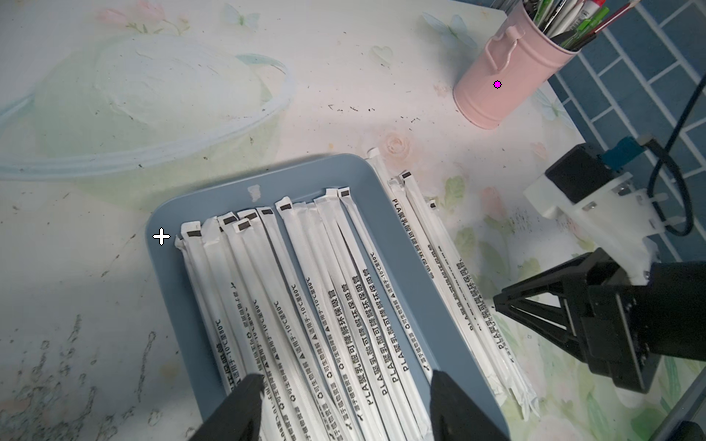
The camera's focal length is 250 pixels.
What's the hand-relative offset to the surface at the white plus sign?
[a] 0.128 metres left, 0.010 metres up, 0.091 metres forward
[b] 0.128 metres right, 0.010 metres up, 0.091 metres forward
[a]
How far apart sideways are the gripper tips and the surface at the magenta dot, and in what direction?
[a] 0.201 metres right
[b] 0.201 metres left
[a]
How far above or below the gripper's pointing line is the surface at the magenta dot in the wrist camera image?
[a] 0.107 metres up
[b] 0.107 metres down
[a]
